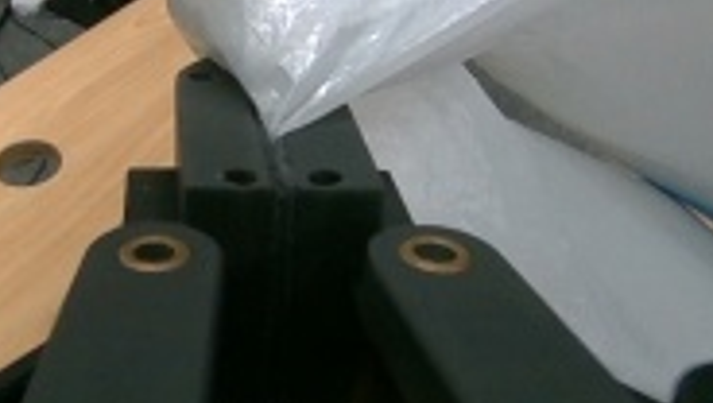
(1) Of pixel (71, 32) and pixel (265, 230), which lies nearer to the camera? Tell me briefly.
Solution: Comparing pixel (71, 32) and pixel (265, 230), the smaller distance from the camera belongs to pixel (265, 230).
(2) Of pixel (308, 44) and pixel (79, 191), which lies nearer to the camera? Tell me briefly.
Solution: Comparing pixel (308, 44) and pixel (79, 191), the smaller distance from the camera belongs to pixel (308, 44).
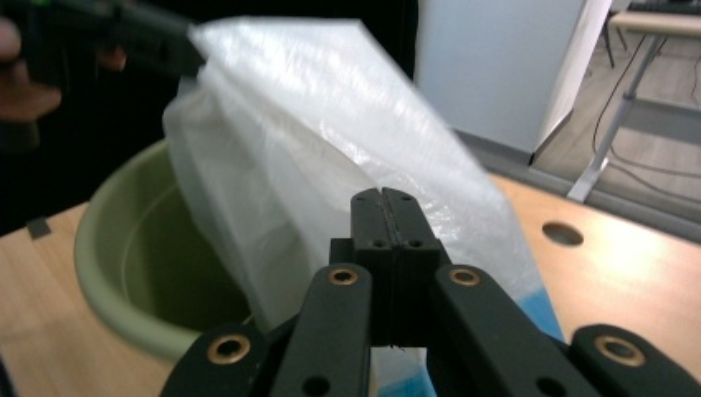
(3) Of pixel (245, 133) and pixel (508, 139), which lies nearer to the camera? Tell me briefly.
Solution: Comparing pixel (245, 133) and pixel (508, 139), the smaller distance from the camera belongs to pixel (245, 133).
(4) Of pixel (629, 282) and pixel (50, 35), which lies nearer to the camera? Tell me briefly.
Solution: Comparing pixel (629, 282) and pixel (50, 35), the smaller distance from the camera belongs to pixel (50, 35).
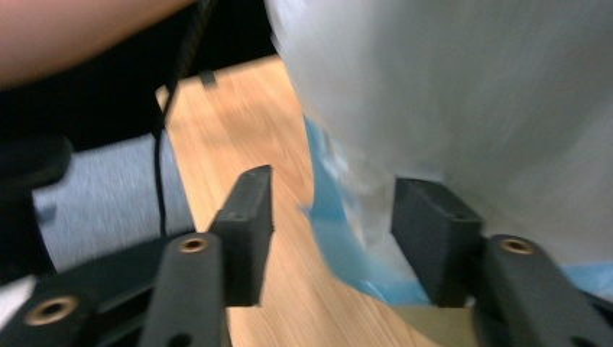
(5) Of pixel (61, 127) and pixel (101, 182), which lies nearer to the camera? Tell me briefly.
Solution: Comparing pixel (61, 127) and pixel (101, 182), the smaller distance from the camera belongs to pixel (61, 127).
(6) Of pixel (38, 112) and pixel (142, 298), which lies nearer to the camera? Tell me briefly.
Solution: Comparing pixel (38, 112) and pixel (142, 298), the smaller distance from the camera belongs to pixel (142, 298).
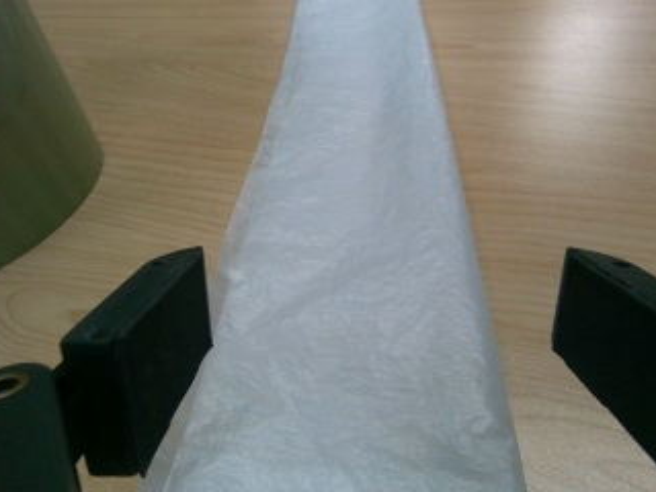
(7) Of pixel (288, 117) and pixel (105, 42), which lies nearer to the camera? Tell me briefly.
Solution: Comparing pixel (288, 117) and pixel (105, 42), the smaller distance from the camera belongs to pixel (288, 117).
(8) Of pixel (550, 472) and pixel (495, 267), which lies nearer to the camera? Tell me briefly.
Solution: Comparing pixel (550, 472) and pixel (495, 267), the smaller distance from the camera belongs to pixel (550, 472).
